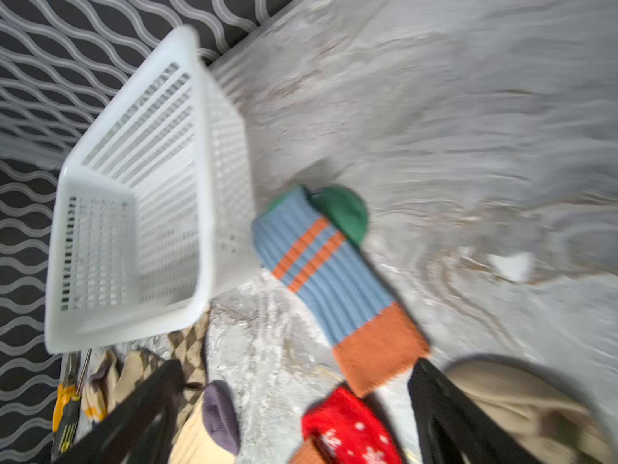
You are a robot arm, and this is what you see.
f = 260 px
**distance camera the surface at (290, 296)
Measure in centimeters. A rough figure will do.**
Somewhere near 26 centimeters.

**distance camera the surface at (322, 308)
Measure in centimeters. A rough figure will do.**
Somewhere near 23 centimeters.

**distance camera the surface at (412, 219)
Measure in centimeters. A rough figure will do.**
Somewhere near 21 centimeters.

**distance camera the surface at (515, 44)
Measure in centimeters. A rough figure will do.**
Somewhere near 19 centimeters.

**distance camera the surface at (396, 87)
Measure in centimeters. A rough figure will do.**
Somewhere near 23 centimeters.

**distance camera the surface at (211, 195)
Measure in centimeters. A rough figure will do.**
Somewhere near 21 centimeters.

